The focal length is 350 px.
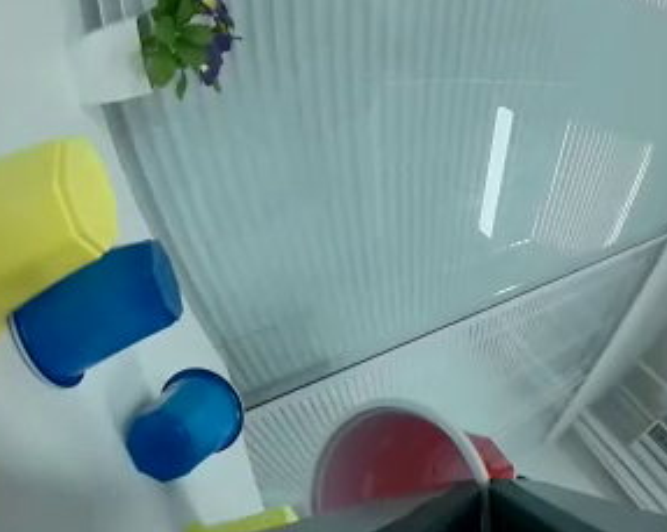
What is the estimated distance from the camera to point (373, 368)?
808mm

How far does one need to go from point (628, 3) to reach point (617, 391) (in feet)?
10.462

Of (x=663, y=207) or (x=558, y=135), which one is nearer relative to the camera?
(x=558, y=135)

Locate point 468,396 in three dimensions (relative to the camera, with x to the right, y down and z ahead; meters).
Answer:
(0.454, 0.470, 1.134)

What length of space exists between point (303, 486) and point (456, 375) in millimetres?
614

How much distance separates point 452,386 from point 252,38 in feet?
3.341

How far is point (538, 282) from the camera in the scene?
84.6 centimetres

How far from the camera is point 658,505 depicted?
4.863 feet

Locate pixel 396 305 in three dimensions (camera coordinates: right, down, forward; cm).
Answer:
(12.6, 8.1, 72.5)

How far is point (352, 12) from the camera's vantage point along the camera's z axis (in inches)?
15.72

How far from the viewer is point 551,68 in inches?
19.20

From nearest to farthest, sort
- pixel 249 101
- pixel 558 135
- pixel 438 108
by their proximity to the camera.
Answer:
pixel 249 101 < pixel 438 108 < pixel 558 135

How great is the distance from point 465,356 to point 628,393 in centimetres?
267.2

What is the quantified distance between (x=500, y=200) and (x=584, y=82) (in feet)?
0.955

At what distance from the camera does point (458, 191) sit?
60.2cm

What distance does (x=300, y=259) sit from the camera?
1.959 ft

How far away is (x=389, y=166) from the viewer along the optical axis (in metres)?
0.543

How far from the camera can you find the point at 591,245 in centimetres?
83.3

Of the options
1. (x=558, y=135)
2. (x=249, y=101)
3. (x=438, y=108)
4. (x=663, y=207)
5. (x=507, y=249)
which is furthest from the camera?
(x=663, y=207)

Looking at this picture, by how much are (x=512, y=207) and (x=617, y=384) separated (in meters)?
2.892

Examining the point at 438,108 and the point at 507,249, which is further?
the point at 507,249

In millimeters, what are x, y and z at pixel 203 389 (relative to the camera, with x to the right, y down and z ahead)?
(-105, 91, 280)

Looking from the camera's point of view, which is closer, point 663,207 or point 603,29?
point 603,29
